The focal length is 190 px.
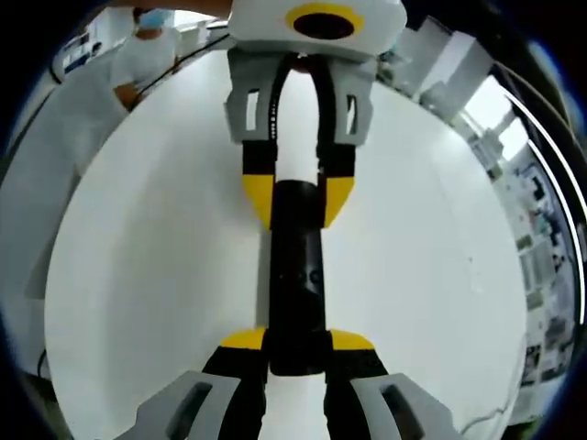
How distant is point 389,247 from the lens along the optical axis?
0.191m

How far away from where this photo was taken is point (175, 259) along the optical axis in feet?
0.451

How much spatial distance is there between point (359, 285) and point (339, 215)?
7.1cm

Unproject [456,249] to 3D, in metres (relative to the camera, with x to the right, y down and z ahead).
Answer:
(0.252, 0.024, 0.225)

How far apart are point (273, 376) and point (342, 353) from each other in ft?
0.262

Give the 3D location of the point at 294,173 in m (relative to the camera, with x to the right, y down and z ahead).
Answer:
(0.000, -0.065, 0.203)

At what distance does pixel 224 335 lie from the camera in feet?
0.407

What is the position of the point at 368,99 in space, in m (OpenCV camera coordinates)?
(0.048, -0.088, 0.097)

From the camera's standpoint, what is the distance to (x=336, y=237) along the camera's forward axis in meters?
0.180

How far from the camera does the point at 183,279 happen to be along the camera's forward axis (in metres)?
0.133

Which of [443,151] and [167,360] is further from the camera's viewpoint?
[443,151]

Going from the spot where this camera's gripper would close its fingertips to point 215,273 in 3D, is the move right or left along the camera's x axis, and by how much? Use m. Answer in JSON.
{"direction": "left", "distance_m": 0.073}

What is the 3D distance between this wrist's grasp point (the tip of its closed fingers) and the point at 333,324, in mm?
34

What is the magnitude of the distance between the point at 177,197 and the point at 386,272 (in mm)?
218

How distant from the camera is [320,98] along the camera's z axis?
10.6 centimetres

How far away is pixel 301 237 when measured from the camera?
0.465 ft

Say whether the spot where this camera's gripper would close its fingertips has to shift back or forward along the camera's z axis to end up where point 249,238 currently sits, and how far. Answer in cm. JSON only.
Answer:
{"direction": "forward", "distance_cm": 3.3}

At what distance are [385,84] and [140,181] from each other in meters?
2.310

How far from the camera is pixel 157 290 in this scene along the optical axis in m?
0.123

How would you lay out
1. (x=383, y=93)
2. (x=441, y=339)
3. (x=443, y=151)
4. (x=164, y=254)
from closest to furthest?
1. (x=164, y=254)
2. (x=441, y=339)
3. (x=443, y=151)
4. (x=383, y=93)

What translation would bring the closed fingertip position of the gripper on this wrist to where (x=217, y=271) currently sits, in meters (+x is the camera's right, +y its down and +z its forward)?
(-0.072, -0.026, 0.016)

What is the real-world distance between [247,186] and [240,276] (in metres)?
0.069

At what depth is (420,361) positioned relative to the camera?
143 mm

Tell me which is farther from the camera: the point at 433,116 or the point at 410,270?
the point at 433,116

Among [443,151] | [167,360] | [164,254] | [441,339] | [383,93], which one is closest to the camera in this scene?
[167,360]

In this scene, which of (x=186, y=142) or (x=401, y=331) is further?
(x=186, y=142)

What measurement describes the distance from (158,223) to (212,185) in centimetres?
6.4
